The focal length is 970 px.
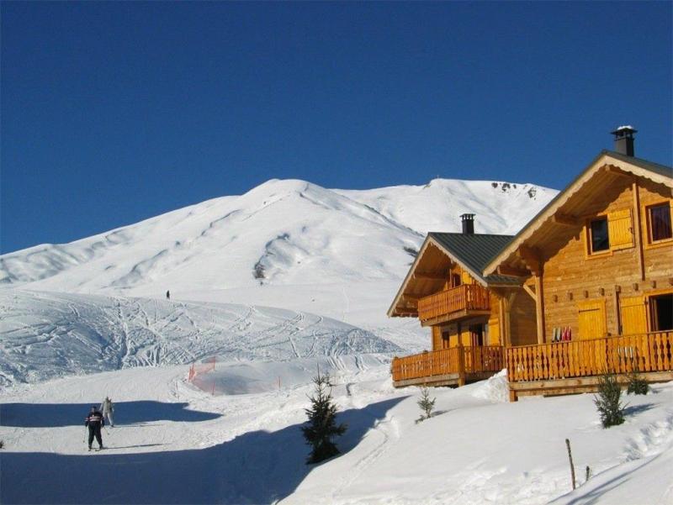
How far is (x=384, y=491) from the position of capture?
1816 cm

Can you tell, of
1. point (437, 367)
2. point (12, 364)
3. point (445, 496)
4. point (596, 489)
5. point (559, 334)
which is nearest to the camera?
point (596, 489)

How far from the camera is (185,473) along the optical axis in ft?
78.4

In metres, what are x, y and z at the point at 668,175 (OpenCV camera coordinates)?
(7.76, -1.81, 22.61)

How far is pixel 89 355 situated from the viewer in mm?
58406

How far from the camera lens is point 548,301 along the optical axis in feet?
88.3

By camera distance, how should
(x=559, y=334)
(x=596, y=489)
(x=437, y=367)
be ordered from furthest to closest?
(x=437, y=367), (x=559, y=334), (x=596, y=489)

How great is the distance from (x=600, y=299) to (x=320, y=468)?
28.4 feet

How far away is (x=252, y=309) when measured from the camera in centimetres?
7806

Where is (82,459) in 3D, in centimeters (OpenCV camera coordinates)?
(-682, 556, 2598)

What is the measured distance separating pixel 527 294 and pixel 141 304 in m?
49.7

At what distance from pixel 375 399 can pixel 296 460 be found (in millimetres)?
6368

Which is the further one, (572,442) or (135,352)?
(135,352)

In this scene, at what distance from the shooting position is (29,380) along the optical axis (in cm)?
4972

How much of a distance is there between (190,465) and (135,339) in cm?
4040

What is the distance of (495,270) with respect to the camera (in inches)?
1083

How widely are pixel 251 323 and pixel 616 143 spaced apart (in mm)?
47674

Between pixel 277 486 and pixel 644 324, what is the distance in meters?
9.89

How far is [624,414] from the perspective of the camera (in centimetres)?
1828

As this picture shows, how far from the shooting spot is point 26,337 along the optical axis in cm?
5872

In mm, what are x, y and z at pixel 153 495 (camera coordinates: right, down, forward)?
(-4059, 5394, 21453)

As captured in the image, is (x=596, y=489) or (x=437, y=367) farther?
(x=437, y=367)

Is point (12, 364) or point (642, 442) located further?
point (12, 364)
